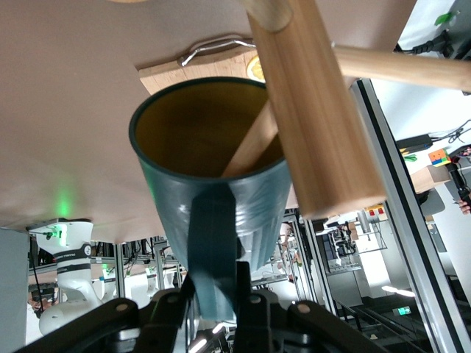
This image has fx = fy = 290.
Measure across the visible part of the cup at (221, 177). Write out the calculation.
Physical size ≈ 10.5 cm
Opposite edges: (185, 82), (255, 268)
Size in pixels = √((255 - 185)² + (268 - 82)²) = 199 px
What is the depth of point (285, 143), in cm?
8.8
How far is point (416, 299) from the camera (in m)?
0.445
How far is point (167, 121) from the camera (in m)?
0.149
